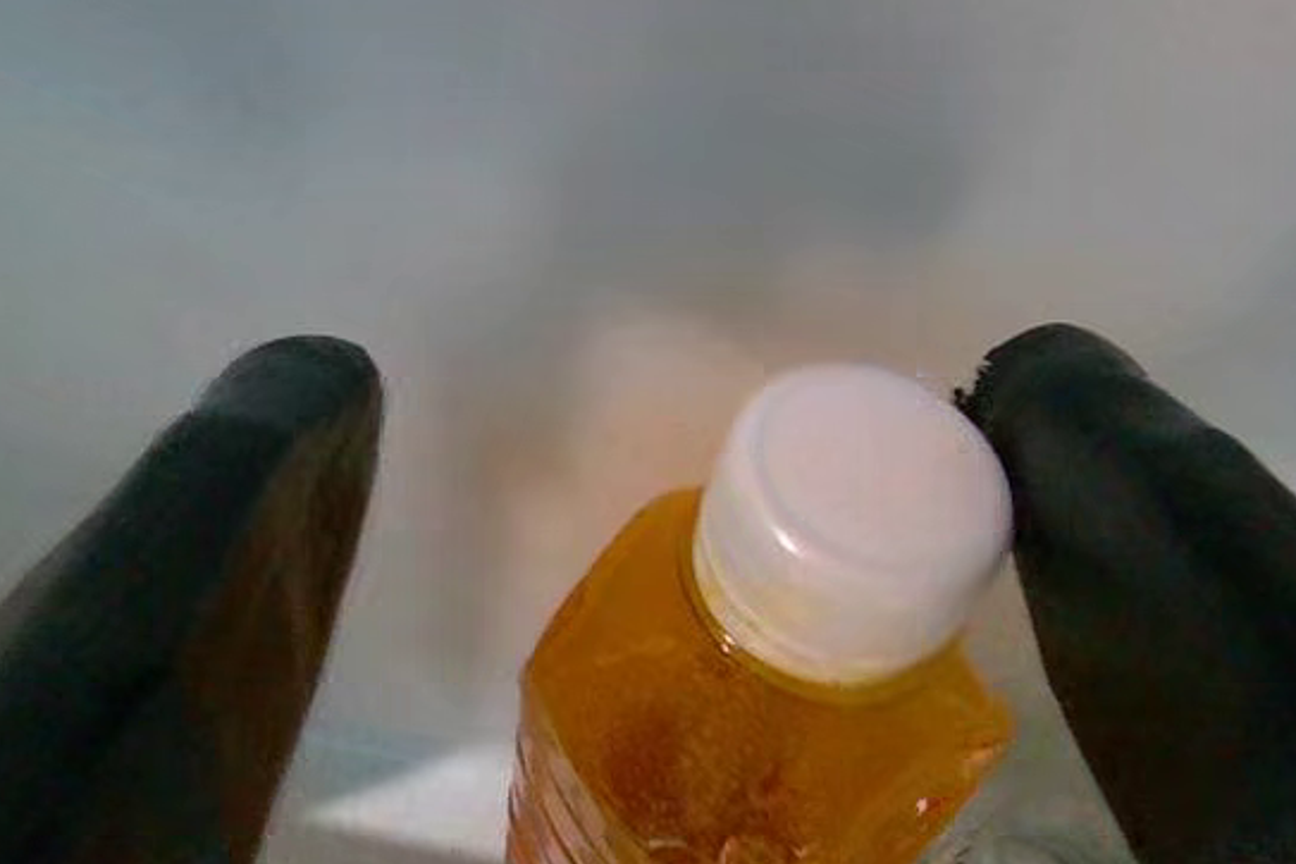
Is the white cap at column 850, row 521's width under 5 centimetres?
Yes.
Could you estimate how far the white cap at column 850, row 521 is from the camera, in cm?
8.0
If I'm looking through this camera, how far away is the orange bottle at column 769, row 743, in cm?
9.0
